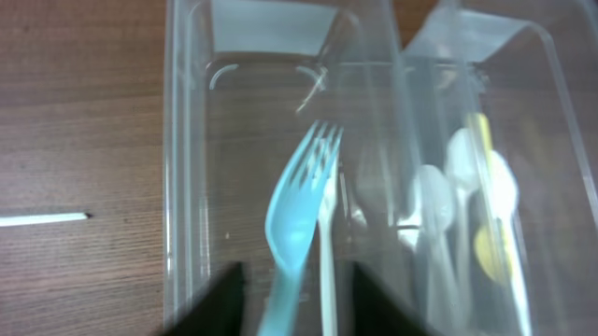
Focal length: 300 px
How far does the white plastic utensil at (x=329, y=202) lie from the point of view of this shot in centimetres? Answer in a sentence.
The z-distance from the camera to the white plastic utensil at (x=329, y=202) is 25.3 cm.
Side offset from my fingertips to the white plastic utensil at (x=329, y=202) in centimetres? Answer in a sentence.
The side offset from the fingertips to the white plastic utensil at (x=329, y=202) works out to 2.5 cm right.
